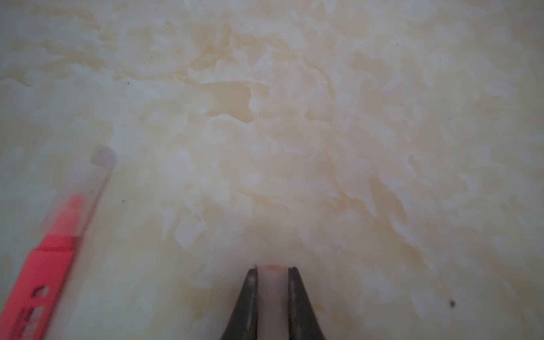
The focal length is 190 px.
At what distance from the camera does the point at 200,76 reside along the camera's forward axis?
12.7 cm

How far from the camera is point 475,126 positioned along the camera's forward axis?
0.123m

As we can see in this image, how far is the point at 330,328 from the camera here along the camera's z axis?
0.297ft

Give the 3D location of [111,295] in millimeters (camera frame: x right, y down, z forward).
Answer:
(-77, 56, 91)

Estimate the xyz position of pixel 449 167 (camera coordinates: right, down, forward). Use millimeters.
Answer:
(105, -1, 115)

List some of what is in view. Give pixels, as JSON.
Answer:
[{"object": "small clear plastic cap", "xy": [272, 295]}]

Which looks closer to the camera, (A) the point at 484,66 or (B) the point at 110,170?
(B) the point at 110,170

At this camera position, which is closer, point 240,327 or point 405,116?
point 240,327

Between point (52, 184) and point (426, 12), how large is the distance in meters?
0.271

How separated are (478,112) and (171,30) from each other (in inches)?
8.46

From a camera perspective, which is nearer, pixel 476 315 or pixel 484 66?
pixel 476 315

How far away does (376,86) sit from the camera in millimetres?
130

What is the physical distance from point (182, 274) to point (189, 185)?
0.042 meters

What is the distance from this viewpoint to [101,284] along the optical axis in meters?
0.092

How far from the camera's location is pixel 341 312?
9.3 cm

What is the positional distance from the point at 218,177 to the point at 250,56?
0.083m

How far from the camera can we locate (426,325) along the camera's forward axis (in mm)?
92

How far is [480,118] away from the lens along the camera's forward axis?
12.5 cm
